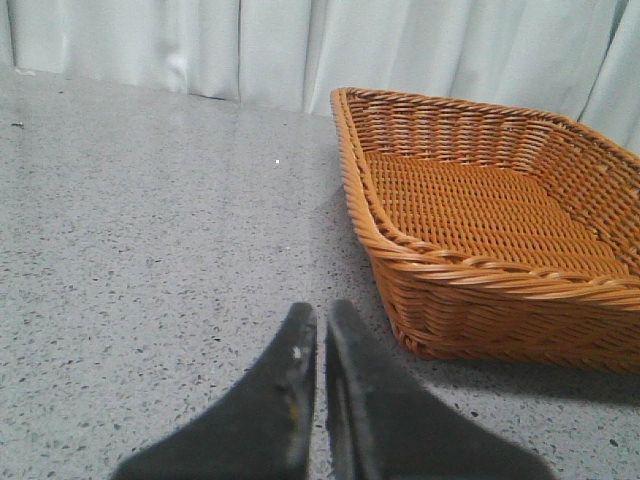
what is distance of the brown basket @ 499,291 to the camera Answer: 18.3 cm
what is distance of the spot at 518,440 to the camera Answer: 20.2 cm
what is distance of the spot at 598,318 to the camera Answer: 20.5 cm
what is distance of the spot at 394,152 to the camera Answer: 47.8 cm
